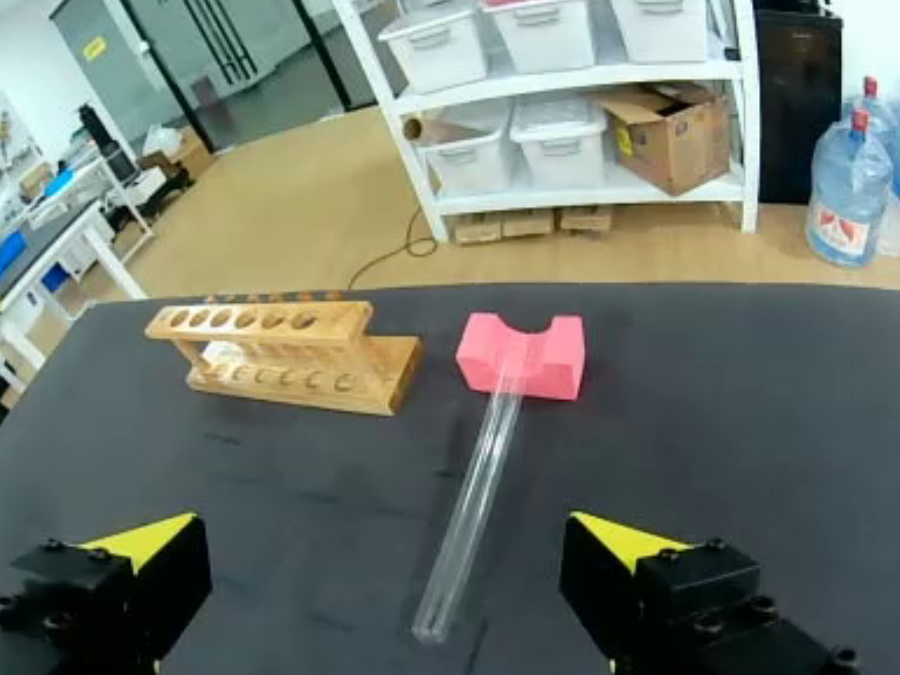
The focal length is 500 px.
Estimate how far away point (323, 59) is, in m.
3.16
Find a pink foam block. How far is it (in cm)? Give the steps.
Location: (550, 374)
Edges: (456, 354), (583, 357)
Span in the image = √((583 - 456)² + (357 - 354)²) = 127 px
True span ≈ 8.4 cm
Depth = focal length · true span / span in the image = 500 · 8.4 / 127 = 33.1 cm
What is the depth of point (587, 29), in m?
1.06
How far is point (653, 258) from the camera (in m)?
1.41
